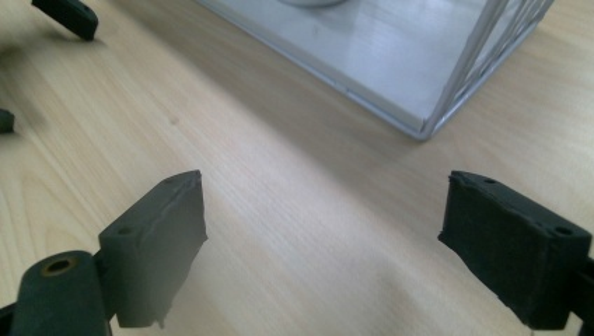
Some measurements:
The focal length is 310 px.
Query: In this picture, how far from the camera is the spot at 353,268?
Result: approx. 0.133 meters
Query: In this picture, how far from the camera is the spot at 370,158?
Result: approx. 0.165 meters
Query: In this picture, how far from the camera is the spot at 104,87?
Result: approx. 0.205 meters
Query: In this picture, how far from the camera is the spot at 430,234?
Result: approx. 0.140 meters
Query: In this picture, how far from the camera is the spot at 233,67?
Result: approx. 0.212 meters
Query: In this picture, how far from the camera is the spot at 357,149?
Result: approx. 0.169 meters
